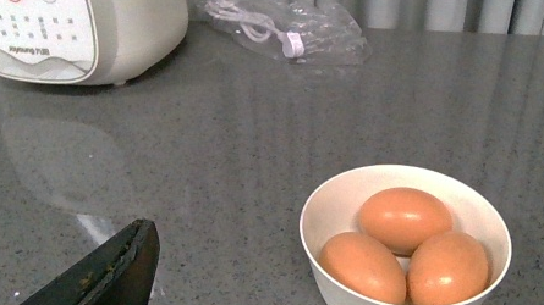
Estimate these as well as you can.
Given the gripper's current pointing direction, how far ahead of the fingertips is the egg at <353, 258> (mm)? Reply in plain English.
Depth-wise, along the approach, the egg at <353, 258> lies in front of the fingers by 118 millimeters.
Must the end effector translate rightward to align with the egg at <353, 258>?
yes
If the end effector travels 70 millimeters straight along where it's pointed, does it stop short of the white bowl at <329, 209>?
yes
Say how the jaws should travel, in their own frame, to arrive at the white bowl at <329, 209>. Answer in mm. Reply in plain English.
The hand-frame displacement from the fingertips to the white bowl at <329, 209> is 5 millimeters to the right, 130 millimeters down and 168 millimeters forward.
